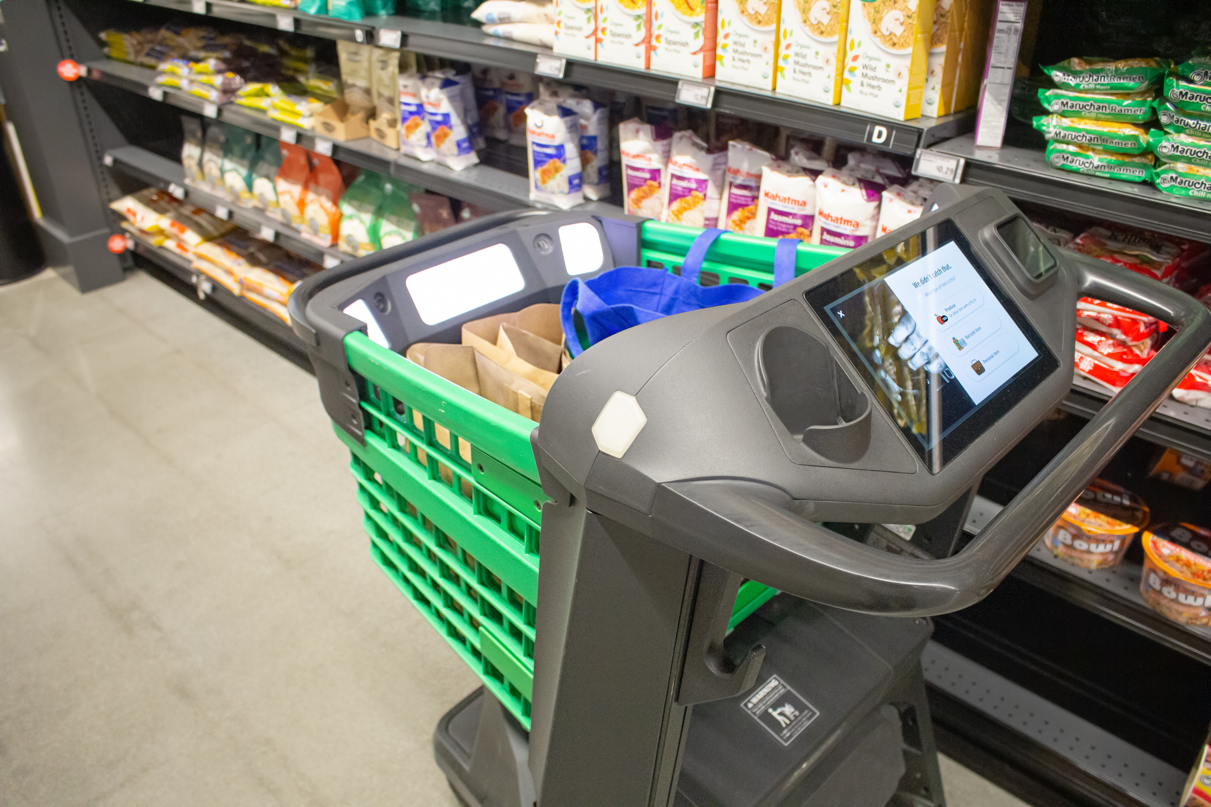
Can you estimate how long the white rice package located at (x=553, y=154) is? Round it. Approximately 0.2 m
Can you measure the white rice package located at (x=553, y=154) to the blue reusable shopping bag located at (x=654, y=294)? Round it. Approximately 0.7 m
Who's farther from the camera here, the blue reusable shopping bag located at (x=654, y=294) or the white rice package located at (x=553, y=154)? The white rice package
